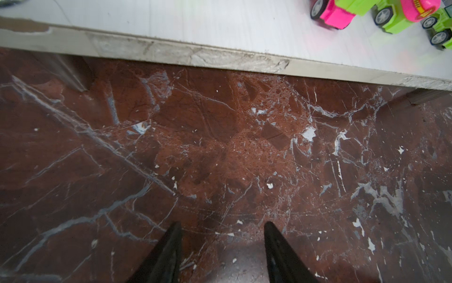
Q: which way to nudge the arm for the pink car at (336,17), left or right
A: right
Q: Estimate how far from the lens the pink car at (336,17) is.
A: ~4.6 in
